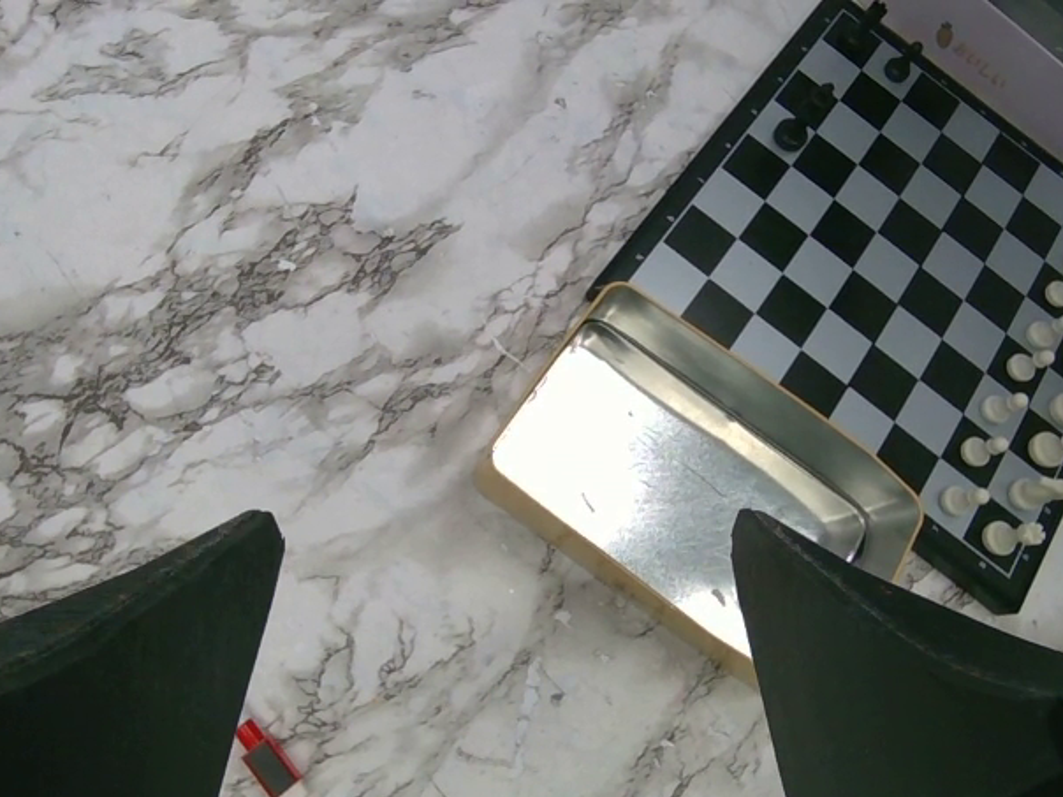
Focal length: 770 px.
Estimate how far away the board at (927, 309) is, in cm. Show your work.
True span ≈ 24.6 cm
Opposite edges: (713, 138), (1047, 404)
Span in the image = sqrt((1047 - 713)^2 + (404 - 138)^2) = 427 px
Distance from the camera = focal length * true span / span in the image = 770 * 24.6 / 427 = 44.4 cm
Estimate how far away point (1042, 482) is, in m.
0.40
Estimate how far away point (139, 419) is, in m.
0.35
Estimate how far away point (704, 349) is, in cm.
37.2
